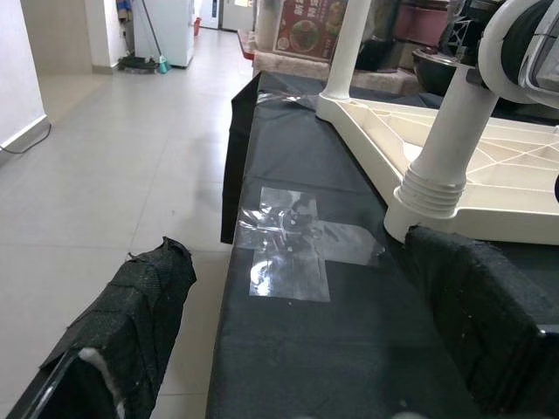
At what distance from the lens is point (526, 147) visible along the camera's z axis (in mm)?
511

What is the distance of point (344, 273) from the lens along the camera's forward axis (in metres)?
0.257

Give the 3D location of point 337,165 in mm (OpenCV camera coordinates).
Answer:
(67, -51, 421)

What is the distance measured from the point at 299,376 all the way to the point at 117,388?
13.6 centimetres

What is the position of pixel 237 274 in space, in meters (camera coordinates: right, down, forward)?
(-0.030, 0.045, 0.238)

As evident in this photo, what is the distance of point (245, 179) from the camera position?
357 millimetres

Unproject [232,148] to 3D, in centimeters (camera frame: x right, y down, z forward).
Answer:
(-13.0, -15.8, 93.6)

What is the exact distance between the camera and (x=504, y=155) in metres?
0.490

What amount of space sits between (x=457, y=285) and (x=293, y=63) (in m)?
1.071

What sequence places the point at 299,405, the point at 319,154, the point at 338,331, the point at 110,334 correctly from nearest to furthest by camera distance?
the point at 110,334 → the point at 299,405 → the point at 338,331 → the point at 319,154

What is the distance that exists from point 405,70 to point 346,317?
3.754 ft

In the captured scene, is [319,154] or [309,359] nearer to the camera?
[309,359]

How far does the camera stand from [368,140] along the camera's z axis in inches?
16.20

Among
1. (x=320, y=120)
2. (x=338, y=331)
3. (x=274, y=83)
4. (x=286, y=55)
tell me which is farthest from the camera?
(x=286, y=55)

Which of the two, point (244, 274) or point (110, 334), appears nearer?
point (110, 334)

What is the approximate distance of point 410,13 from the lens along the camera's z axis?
1115 millimetres

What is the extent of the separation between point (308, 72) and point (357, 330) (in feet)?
3.241

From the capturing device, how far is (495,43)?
0.210 metres

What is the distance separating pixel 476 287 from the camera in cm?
7.3

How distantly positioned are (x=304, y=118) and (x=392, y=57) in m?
0.757

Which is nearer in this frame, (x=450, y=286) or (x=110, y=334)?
(x=110, y=334)

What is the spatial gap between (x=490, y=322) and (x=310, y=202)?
272mm

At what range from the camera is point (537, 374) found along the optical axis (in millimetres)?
60
